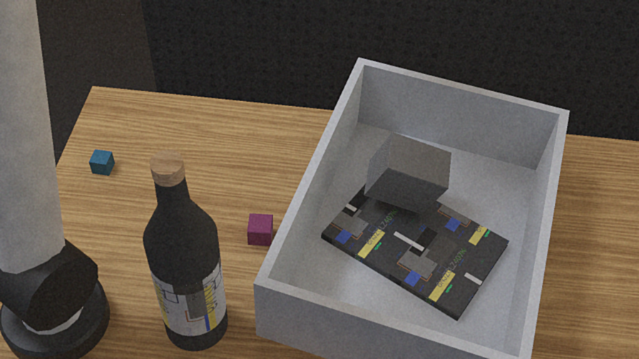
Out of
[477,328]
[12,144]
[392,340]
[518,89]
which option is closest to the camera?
[12,144]

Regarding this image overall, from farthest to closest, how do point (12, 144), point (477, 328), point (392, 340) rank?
point (477, 328)
point (392, 340)
point (12, 144)

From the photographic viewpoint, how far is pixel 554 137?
94.5cm

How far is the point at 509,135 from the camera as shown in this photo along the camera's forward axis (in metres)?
1.02

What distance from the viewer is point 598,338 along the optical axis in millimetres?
880

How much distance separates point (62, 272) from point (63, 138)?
1389 millimetres

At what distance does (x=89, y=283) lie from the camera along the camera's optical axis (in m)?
0.78

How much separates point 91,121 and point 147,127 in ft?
0.28

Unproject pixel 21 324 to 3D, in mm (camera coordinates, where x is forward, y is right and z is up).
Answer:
(822, -345, -168)

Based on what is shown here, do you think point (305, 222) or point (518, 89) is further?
point (518, 89)

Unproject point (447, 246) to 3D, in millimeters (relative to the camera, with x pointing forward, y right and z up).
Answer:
(941, 170, -89)

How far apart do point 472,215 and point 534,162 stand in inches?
5.32

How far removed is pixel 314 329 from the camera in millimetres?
803

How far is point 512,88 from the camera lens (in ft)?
4.72

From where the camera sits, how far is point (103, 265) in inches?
36.13

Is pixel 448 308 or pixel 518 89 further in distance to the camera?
pixel 518 89

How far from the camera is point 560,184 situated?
103.9 centimetres

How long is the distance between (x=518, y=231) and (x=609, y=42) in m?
0.55

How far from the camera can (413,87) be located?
1010mm

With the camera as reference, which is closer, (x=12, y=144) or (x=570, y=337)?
(x=12, y=144)

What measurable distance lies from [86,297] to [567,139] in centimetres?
73.8

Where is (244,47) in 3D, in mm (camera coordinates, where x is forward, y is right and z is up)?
(1427, -150, 266)

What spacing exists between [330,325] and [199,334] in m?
0.15
